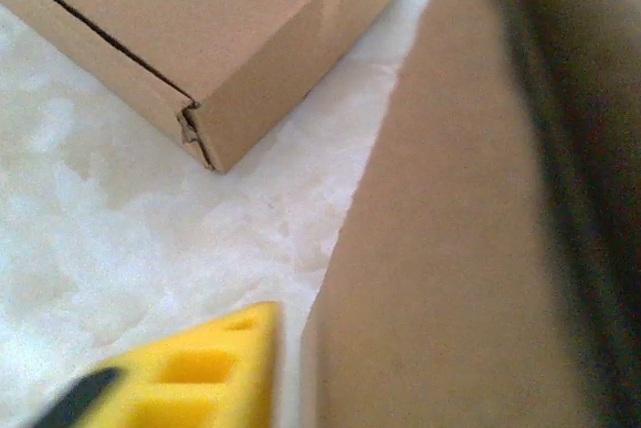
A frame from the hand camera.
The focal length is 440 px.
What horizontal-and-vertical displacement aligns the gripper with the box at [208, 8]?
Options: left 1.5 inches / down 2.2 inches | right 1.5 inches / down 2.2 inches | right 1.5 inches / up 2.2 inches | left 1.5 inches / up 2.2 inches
left 1.5 inches / up 2.2 inches
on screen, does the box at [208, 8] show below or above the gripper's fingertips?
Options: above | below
above
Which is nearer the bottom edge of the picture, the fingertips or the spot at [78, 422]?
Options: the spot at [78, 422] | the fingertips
the spot at [78, 422]
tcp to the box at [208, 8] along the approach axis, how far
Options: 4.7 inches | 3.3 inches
3.3 inches
